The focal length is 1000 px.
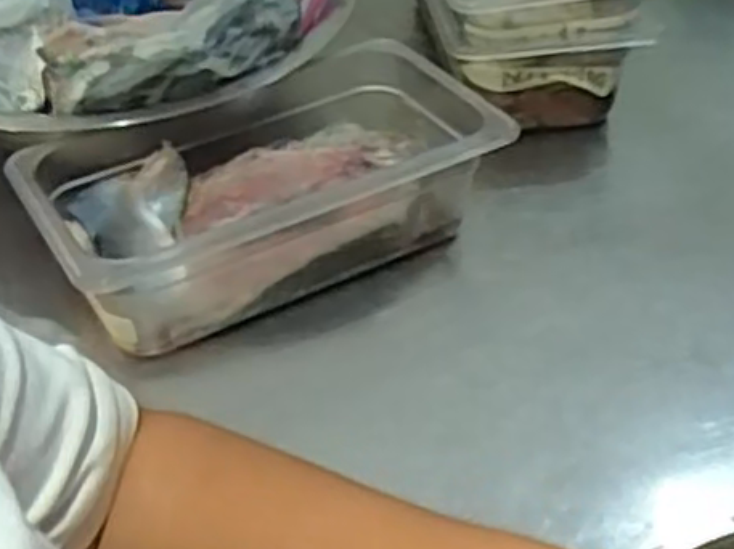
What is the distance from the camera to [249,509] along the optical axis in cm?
31.0

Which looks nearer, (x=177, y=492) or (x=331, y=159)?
(x=177, y=492)

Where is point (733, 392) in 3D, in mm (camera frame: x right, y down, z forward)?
(221, 72, 618)

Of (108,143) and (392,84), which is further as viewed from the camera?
(392,84)

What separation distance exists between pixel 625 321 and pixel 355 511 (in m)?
0.414

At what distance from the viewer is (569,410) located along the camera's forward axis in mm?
624

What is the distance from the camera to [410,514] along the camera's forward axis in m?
0.300

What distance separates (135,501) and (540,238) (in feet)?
1.612

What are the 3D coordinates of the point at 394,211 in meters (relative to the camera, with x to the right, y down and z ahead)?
(0.018, -0.044, 0.695)

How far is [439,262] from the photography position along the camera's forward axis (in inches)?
28.66

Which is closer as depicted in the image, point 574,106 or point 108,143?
point 108,143

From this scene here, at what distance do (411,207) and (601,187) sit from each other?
182mm

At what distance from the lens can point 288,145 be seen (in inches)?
30.66

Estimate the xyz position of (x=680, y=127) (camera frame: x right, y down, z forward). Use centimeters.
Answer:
(26.5, -12.4, 86.7)

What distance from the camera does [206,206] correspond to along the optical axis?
0.737m

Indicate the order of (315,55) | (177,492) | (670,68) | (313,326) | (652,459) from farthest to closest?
1. (670,68)
2. (315,55)
3. (313,326)
4. (652,459)
5. (177,492)

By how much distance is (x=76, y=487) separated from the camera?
0.302 m

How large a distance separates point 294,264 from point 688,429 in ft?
0.864

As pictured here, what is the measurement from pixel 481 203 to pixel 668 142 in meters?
0.185

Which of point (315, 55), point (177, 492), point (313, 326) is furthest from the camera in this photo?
point (315, 55)

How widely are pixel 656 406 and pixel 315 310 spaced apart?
0.753 ft

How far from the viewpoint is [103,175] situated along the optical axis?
0.698 m

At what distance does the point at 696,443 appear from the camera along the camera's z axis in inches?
23.45
